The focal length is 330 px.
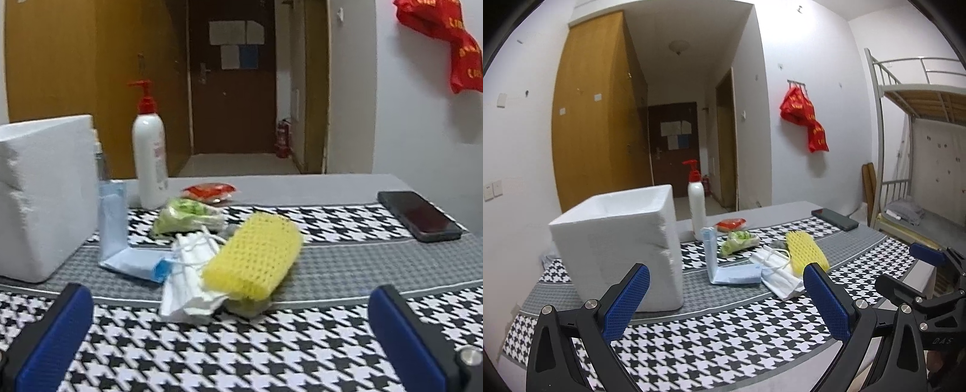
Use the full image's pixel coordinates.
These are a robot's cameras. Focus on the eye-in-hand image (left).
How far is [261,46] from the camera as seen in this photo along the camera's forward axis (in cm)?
368.2

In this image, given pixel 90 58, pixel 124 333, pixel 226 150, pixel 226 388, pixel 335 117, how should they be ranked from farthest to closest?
pixel 226 150, pixel 335 117, pixel 90 58, pixel 124 333, pixel 226 388

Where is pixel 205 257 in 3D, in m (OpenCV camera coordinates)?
(-0.035, 0.061, 0.321)

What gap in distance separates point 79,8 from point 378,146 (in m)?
1.570

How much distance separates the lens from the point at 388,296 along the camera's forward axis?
0.317ft

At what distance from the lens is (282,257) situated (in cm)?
29.3

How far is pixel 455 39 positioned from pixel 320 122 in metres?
1.770

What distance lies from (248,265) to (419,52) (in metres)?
1.432

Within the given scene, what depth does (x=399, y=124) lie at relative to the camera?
135.5 cm

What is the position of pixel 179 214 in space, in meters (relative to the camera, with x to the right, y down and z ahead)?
(-0.078, 0.024, 0.413)

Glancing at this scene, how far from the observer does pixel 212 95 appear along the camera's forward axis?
389.6 cm

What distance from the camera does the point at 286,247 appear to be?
0.307 metres

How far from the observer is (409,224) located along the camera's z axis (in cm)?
41.9

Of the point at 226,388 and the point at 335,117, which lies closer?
the point at 226,388

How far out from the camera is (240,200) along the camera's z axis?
54.7 centimetres

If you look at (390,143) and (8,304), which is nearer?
(8,304)

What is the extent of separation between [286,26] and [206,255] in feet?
12.832
